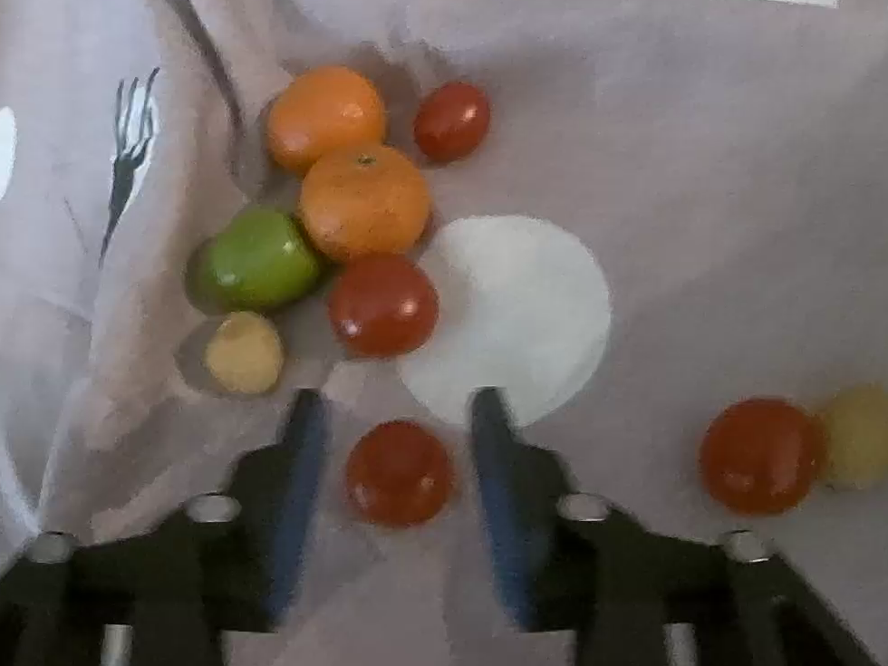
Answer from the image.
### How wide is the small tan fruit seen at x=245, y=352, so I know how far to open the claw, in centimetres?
2.5 centimetres

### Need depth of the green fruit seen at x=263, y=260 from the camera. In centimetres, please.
It's roughly 17.4 centimetres from the lens.

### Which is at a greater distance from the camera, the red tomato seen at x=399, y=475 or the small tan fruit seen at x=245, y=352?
The farther one is the small tan fruit.

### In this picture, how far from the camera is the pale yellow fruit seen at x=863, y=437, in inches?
Close to 3.5 inches.

